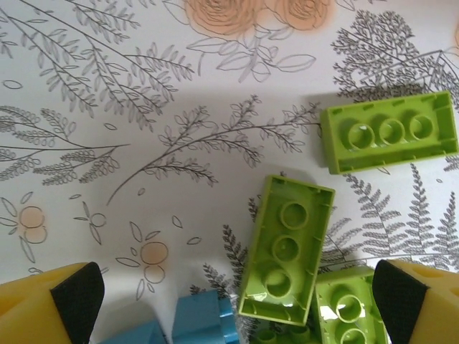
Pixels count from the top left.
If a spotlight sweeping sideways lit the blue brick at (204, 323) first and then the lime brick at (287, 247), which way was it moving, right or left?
Right.
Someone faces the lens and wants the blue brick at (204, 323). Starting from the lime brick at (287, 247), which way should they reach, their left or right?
Right.
